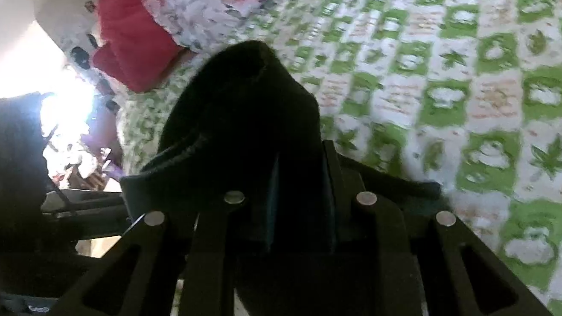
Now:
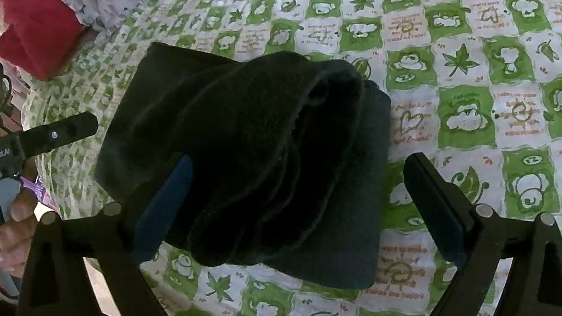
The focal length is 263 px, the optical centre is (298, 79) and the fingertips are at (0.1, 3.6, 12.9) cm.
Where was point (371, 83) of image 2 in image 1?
[431, 182]
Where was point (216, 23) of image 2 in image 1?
[301, 66]
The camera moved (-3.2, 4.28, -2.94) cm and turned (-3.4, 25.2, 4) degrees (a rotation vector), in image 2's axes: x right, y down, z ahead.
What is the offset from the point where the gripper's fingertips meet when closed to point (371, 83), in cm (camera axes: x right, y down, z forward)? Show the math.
In image 1: (431, 182)
Lens distortion: too large to triangulate
Depth ≈ 16.5 cm
Right of the camera = (x - centre x) × depth / focal length = (371 - 298) × 16.5 / 263 = 4.6 cm
Down from the camera = (y - centre y) × depth / focal length = (83 - 79) × 16.5 / 263 = 0.3 cm
From the fingertips = (right, down, depth) - fingertips = (4.6, 0.3, 16.5) - (0.1, 3.6, 12.9) = (4.5, -3.3, 3.6) cm
Is that point where the fingertips would close? no
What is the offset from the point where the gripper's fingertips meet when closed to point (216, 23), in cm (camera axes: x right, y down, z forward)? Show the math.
In image 1: (301, 66)
Lens distortion: too large to triangulate
Depth ≈ 33.2 cm
Right of the camera ≈ -10.9 cm
Down from the camera ≈ -7.5 cm
From the fingertips = (right, down, depth) - fingertips = (-10.9, -7.5, 33.2) - (0.1, 3.6, 12.9) = (-11.0, -11.1, 20.3) cm
Is that point where the fingertips would close? no
